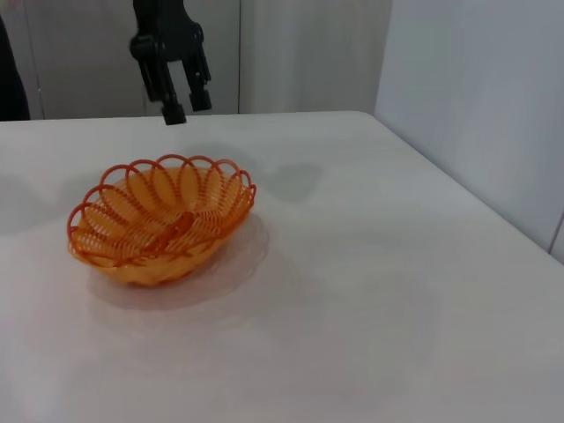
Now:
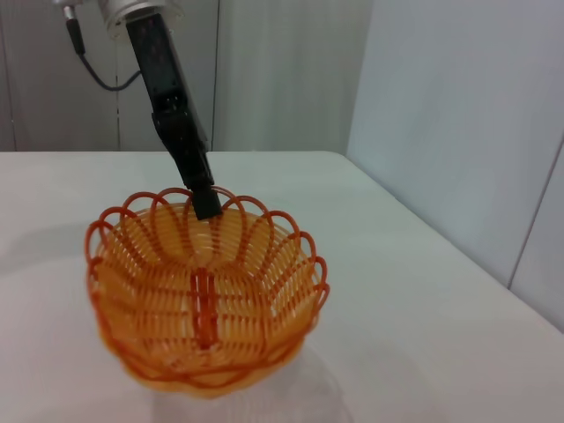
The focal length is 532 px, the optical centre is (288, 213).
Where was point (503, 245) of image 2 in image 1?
[541, 205]
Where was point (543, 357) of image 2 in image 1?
out of view
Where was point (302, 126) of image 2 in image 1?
[328, 85]
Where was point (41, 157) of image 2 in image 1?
[57, 124]
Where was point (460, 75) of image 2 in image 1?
[494, 21]
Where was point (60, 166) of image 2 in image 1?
[76, 134]
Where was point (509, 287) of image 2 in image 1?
[547, 251]
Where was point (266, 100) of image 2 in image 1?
[291, 59]
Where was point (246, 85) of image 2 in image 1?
[270, 44]
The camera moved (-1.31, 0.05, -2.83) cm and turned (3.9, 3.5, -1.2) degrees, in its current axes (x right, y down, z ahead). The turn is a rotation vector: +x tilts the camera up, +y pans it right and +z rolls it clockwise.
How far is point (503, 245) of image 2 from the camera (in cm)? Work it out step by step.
Same point in image 1: (541, 205)
Lens distortion: small
Corrected for the turn = (541, 205) rotated by (-3.9, -3.5, 1.2) degrees = (502, 246)
Parallax in x = 502 - 503 = -1 px, too small to triangulate
Estimated depth ≈ 60.9 cm
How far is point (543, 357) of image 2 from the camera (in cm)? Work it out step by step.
Same point in image 1: out of view, so can't triangulate
Estimated depth ≈ 50.1 cm
